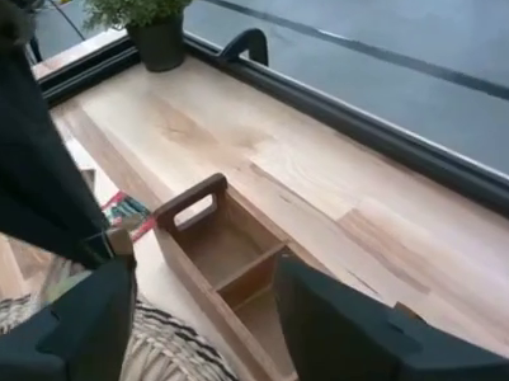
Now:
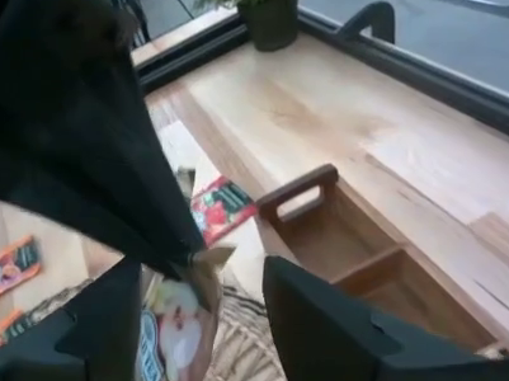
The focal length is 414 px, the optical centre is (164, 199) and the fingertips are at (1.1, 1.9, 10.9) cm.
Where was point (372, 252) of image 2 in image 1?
[261, 251]
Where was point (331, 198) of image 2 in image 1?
[223, 205]
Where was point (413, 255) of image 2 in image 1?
[295, 251]
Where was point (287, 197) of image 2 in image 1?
[183, 206]
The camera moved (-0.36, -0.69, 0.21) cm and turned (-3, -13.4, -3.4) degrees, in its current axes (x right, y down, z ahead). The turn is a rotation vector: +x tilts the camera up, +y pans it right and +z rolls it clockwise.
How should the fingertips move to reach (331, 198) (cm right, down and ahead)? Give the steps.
Same point in image 1: (223, 205)
Lens distortion: small
Corrected for the turn = (223, 205) rotated by (3, 13.4, 3.4) degrees = (327, 190)
Disparity in y = 190 - 198 = -8 px, too small to triangulate
Depth ~ 33.4 cm
Right of the camera ~ 13.6 cm
Down from the camera ~ 0.0 cm
Offset = (right, down, depth) - fingertips = (13.6, 0.0, 33.4) - (1.1, 1.9, 10.9) = (12.5, -1.9, 22.5) cm
Would the fingertips close on that exact spot? no
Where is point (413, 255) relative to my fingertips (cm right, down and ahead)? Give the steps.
Same point in image 1: (295, 251)
Lens distortion: small, but the shift is too small to rely on once the turn is undone
Depth ~ 26.6 cm
Right of the camera = (x - centre x) * depth / focal length = (413 - 164) * 26.6 / 414 = 16.0 cm
Down from the camera = (y - centre y) * depth / focal length = (255 - 199) * 26.6 / 414 = 3.6 cm
Offset = (right, down, depth) - fingertips = (16.0, 3.6, 26.6) - (1.1, 1.9, 10.9) = (14.9, 1.7, 15.7) cm
Would the fingertips close on that exact spot? no
